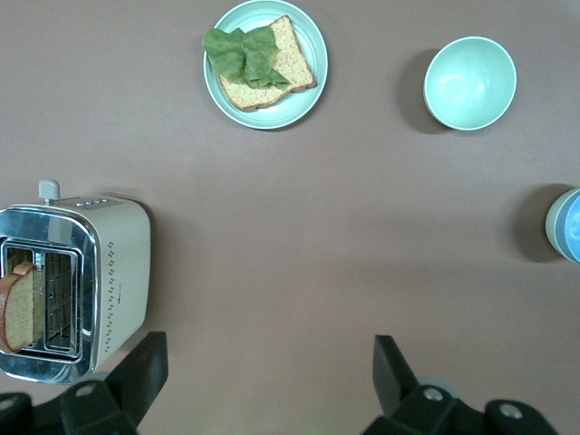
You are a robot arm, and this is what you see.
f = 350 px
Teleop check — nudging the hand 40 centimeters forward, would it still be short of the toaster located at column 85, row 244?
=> no
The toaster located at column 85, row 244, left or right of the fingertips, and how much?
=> left 26.1 centimeters
